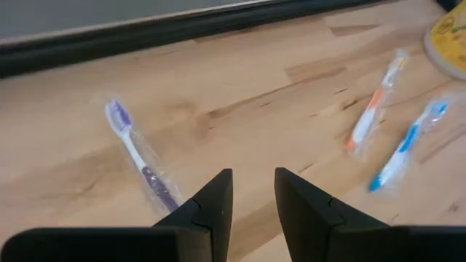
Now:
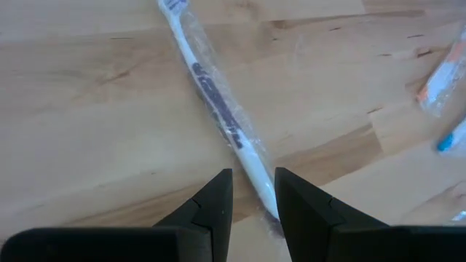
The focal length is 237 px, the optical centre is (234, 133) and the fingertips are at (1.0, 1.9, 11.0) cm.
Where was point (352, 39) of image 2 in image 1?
[281, 109]
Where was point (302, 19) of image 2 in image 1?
[233, 104]
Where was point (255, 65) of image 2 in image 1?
[196, 154]
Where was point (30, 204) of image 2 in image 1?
out of view
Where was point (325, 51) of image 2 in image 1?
[257, 126]
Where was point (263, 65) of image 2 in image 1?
[201, 153]
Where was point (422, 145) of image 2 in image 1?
[357, 189]
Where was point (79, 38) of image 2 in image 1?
[55, 166]
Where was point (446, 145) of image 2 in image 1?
[377, 185]
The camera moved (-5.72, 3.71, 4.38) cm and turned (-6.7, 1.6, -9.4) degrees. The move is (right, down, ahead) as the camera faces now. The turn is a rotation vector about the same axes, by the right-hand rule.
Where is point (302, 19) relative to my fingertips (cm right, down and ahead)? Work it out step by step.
In image 1: (233, 104)
Lens distortion: small
Corrected for the turn = (233, 104) rotated by (6.7, -1.6, 9.4) degrees = (233, 75)
Disparity in x = 233 − 302 = -69 px
Pixels from centre = 233 − 234 = -1 px
Depth = (focal length × move right − pixels from centre × move ahead) ÷ disparity = (237 × (-5.72) − (-1) × 4.38) ÷ (-69) = (-1355.64 − (-4.38)) ÷ (-69) = -1351.26 ÷ (-69) = 19.6 cm
Right of the camera = (x − centre x) × depth ÷ focal length = (302 − 234) × 19.6 ÷ 237 = 5.6 cm
Down from the camera = (y − centre y) × depth ÷ focal length = (19 − 133) × 19.6 ÷ 237 = -9.4 cm
Offset = (right, down, depth) − fingertips = (5.6, -9.4, 19.6) − (1.0, 1.9, 11.0) = (4.6, -11.3, 8.6) cm
Between the fingers? no
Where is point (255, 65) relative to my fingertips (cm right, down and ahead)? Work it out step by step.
In image 1: (196, 154)
Lens distortion: small
Corrected for the turn = (196, 154) rotated by (6.7, -1.6, 9.4) degrees = (189, 119)
Disparity in x = 189 − 255 = -66 px
Pixels from centre = 189 − 234 = -45 px
Depth = (focal length × move right − pixels from centre × move ahead) ÷ disparity = (237 × (-5.72) − (-45) × 4.38) ÷ (-66) = (-1355.64 − (-197.1)) ÷ (-66) = -1158.54 ÷ (-66) = 17.6 cm
Right of the camera = (x − centre x) × depth ÷ focal length = (255 − 234) × 17.6 ÷ 237 = 1.6 cm
Down from the camera = (y − centre y) × depth ÷ focal length = (65 − 133) × 17.6 ÷ 237 = -5.0 cm
Offset = (right, down, depth) − fingertips = (1.6, -5.0, 17.6) − (1.0, 1.9, 11.0) = (0.6, -6.9, 6.6) cm
Between the fingers? no
